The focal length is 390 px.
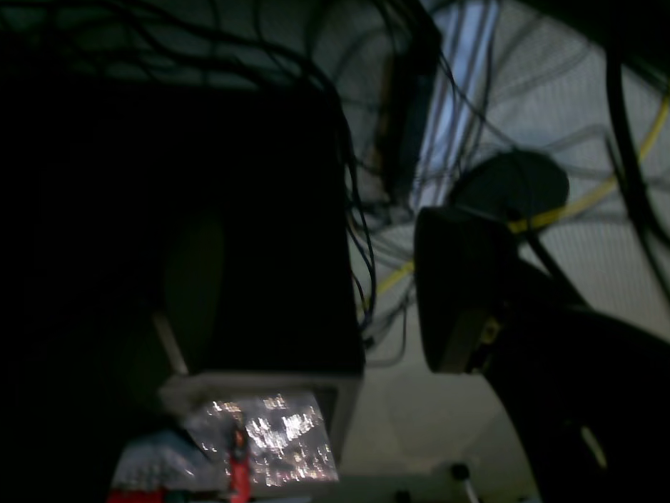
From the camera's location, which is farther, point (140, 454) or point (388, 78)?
point (388, 78)

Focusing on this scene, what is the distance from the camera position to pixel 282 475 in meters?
0.32

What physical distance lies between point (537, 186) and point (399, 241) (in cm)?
25.3

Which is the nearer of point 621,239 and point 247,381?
point 247,381

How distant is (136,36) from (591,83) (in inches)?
25.25

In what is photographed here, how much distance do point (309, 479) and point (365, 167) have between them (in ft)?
1.52

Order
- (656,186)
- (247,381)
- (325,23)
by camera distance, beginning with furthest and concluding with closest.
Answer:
(656,186) → (325,23) → (247,381)

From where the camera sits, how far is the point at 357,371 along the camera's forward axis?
0.25 meters

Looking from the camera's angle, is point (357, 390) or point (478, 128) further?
point (478, 128)

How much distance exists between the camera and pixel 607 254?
79.2cm

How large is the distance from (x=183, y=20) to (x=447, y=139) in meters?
0.41

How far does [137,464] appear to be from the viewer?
11.95 inches

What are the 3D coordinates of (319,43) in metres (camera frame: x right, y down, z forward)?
(-0.021, -0.280, 0.525)

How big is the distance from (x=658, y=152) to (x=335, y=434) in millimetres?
744

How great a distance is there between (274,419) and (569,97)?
604 mm

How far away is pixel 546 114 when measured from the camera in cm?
59.1

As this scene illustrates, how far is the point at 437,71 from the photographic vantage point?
1.805 ft

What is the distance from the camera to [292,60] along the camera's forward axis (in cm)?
53.8

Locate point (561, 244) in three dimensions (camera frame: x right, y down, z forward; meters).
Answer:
(0.450, -0.013, 0.777)

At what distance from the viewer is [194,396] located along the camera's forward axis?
0.25m

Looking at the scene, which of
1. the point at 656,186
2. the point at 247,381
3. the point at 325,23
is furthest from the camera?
the point at 656,186

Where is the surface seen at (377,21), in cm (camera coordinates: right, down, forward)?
(5.6, -29.9, 50.9)

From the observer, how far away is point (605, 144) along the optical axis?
0.62 m
